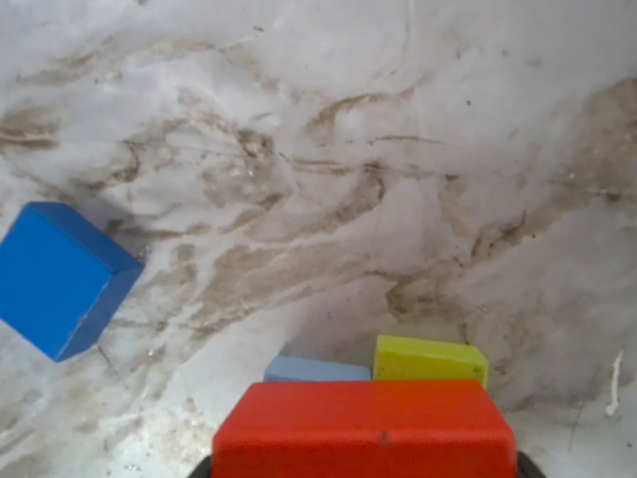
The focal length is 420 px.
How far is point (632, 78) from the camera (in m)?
0.122
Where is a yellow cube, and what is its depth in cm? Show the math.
Location: (405, 356)
Opposite edges: (375, 357), (488, 365)
Span in pixels = sqrt((488 - 375)^2 + (365 - 357)^2) = 113 px
Physical span: about 3.0 cm
Depth = focal length * physical span / span in pixels = 420 * 3.0 / 113 = 11.2 cm
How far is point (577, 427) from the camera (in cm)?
12.5
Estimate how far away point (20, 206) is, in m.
0.128
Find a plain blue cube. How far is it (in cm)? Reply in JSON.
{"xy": [57, 278], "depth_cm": 11.3}
